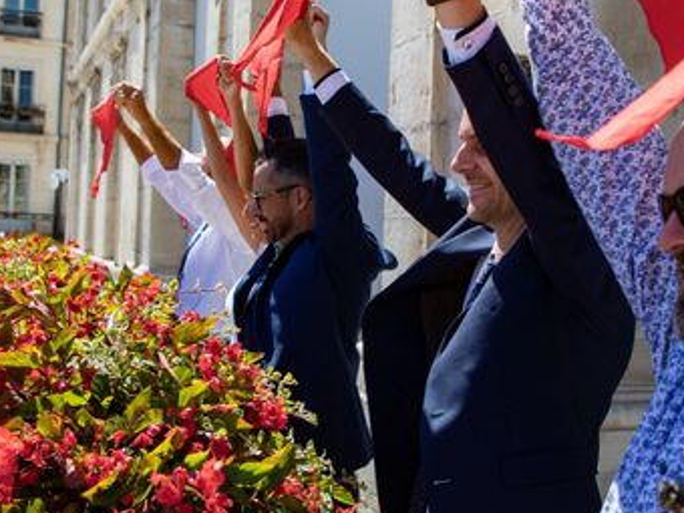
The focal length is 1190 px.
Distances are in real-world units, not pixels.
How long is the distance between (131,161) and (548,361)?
1166 centimetres

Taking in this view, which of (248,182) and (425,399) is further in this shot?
(248,182)

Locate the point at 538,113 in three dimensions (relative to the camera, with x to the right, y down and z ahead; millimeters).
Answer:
(386, -281, 2320)

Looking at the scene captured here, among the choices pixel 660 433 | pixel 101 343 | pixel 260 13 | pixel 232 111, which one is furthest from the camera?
pixel 260 13

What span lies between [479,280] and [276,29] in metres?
1.37

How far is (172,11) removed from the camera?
12301mm

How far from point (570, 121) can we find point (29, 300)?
1504 mm

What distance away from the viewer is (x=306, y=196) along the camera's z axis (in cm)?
379

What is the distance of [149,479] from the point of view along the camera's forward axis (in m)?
1.90

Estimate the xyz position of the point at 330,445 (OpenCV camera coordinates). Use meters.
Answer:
(-0.03, 0.54, 3.41)

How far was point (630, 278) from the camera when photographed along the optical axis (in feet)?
6.45

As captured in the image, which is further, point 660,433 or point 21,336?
point 21,336

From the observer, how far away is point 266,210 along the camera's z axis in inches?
149

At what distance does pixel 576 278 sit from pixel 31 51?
127 ft

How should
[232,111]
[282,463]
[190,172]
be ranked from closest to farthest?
[282,463] < [232,111] < [190,172]

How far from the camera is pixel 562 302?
248 cm

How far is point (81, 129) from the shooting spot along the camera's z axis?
22102mm

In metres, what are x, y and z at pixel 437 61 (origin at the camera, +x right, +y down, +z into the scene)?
(0.42, -0.85, 5.13)

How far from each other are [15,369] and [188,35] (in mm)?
10294

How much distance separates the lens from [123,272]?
10.2 feet

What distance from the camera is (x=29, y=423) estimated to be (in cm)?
219

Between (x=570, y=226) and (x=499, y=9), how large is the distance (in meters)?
2.27

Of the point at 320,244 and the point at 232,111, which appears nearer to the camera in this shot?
the point at 320,244
